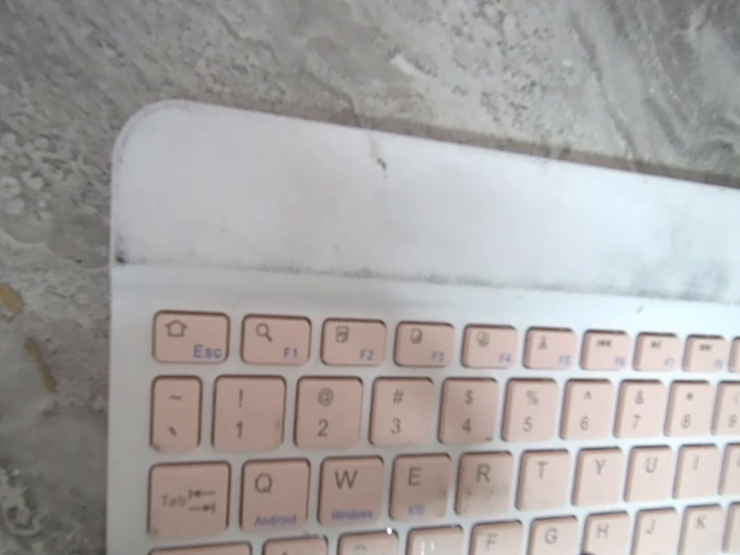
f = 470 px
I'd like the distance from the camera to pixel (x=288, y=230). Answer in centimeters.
9.3
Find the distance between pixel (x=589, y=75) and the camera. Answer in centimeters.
11.7
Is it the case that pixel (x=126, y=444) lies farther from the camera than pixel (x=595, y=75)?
No.
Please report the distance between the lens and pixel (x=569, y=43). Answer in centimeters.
11.5
